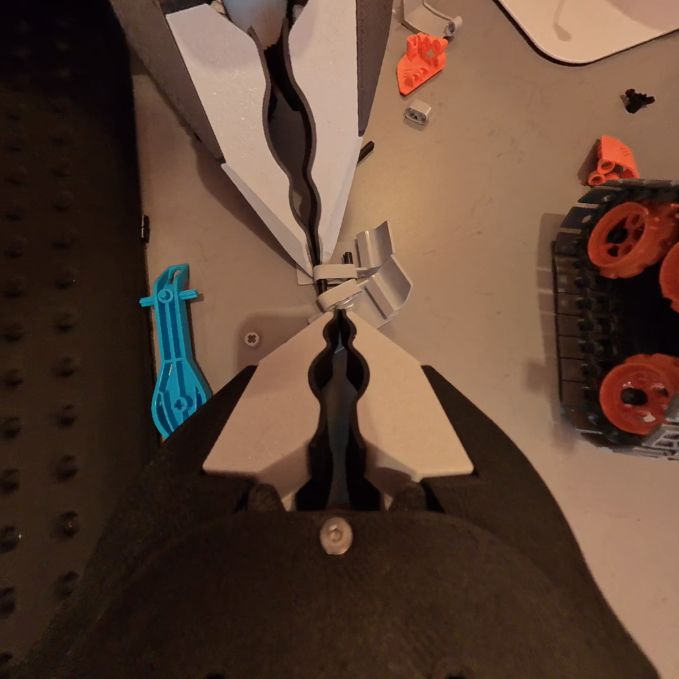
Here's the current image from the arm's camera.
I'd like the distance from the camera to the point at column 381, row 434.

7.2 centimeters

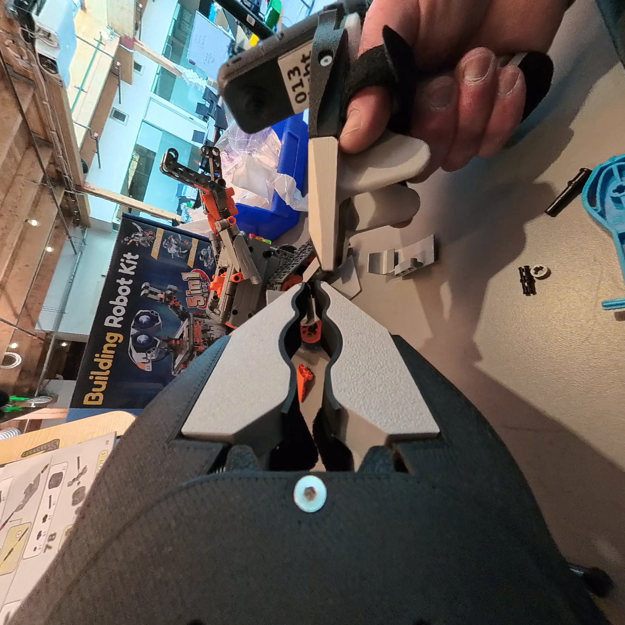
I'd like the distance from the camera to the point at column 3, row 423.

412.5 centimeters

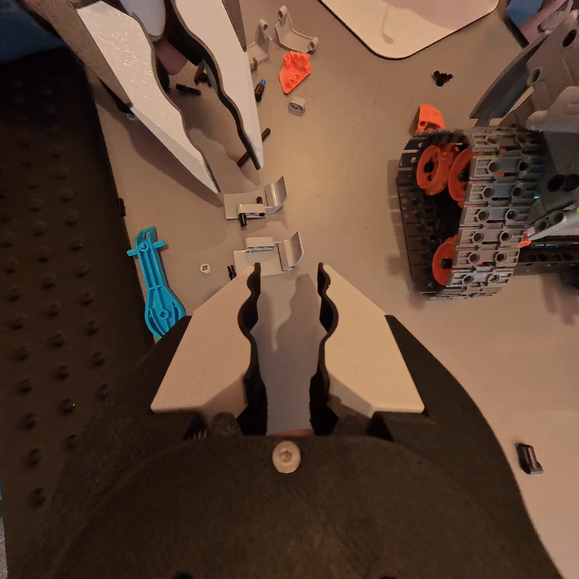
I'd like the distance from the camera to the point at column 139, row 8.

14.2 centimeters

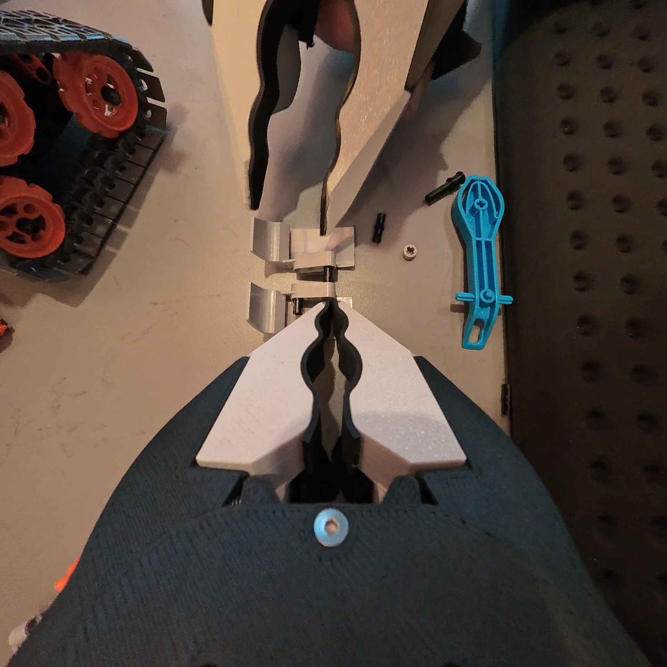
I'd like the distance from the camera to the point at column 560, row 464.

12.6 centimeters

